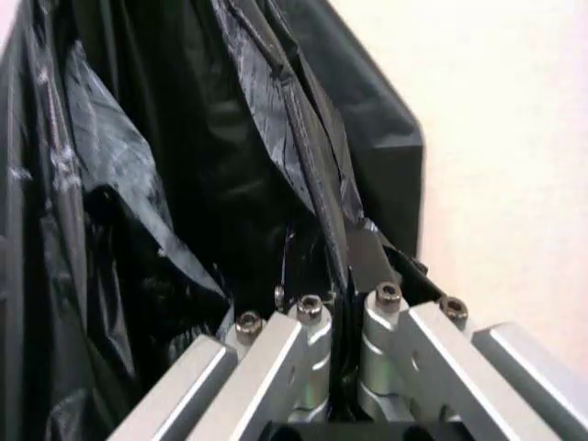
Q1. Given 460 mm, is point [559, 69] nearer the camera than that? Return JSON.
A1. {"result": true}

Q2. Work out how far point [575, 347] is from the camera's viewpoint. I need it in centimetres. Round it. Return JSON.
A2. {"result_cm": 26}

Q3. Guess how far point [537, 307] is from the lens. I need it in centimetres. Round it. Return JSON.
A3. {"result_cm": 24}

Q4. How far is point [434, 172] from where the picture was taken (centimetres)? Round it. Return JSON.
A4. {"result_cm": 21}

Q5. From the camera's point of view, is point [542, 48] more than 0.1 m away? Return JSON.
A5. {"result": true}

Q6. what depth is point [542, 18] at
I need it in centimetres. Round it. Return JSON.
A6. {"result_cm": 19}

